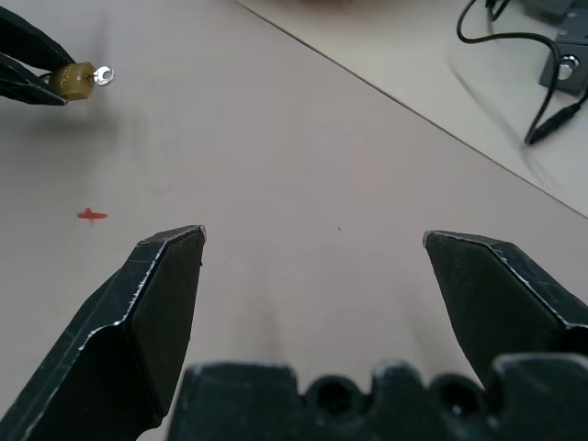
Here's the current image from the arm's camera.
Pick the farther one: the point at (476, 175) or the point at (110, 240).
the point at (476, 175)
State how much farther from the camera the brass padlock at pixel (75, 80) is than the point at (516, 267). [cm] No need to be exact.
15 cm
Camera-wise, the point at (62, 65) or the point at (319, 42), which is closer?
the point at (62, 65)
